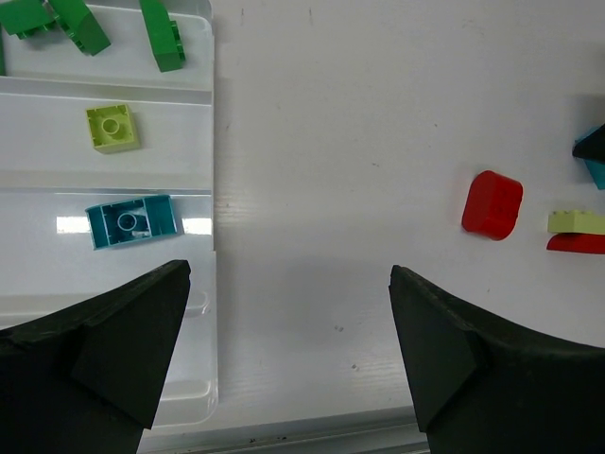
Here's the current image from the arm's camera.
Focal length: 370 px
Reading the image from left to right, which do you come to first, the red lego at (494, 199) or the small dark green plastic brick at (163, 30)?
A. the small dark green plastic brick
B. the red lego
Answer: A
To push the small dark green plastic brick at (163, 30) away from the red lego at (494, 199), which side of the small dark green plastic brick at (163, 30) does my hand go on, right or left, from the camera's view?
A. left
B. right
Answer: B
